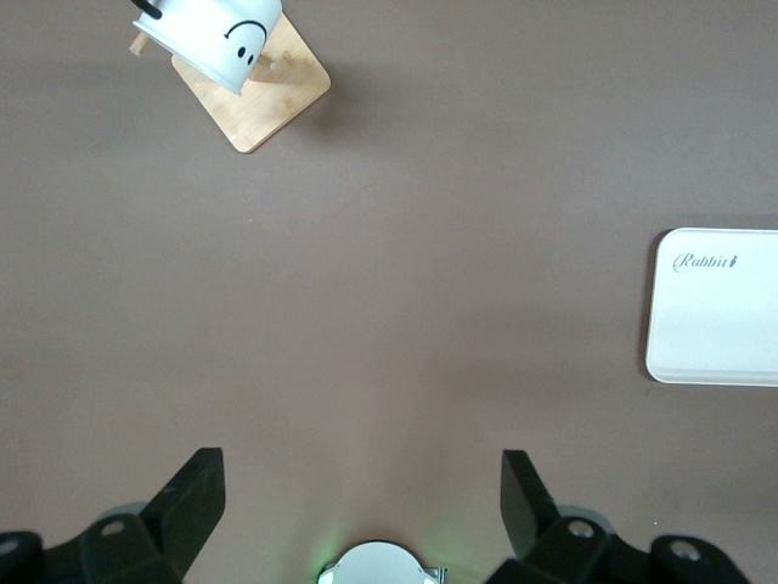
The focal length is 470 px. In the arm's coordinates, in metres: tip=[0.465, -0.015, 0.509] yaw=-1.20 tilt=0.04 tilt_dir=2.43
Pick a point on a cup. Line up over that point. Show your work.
Cup: at (216, 35)
Where the gripper would land: (398, 302)
Gap right in the image ~ -0.137 m
Gap up in the image ~ 0.253 m
Image right, in the arm's axes = (cos(yaw), sin(yaw)) = (cos(-1.20), sin(-1.20)) = (0.362, -0.932)
Image up, in the arm's axes = (-sin(yaw), cos(yaw)) = (0.932, 0.362)
Move = gap right * image right + gap up * image up = -0.137 * (0.362, -0.932) + 0.253 * (0.932, 0.362) = (0.186, 0.219) m
New position = tip + move = (0.465, -0.015) + (0.186, 0.219) = (0.651, 0.204) m
Length of the move = sqrt(0.186**2 + 0.219**2) = 0.287 m
Lined up before moving (within 0.02 m)? 0.287 >= 0.02, so no
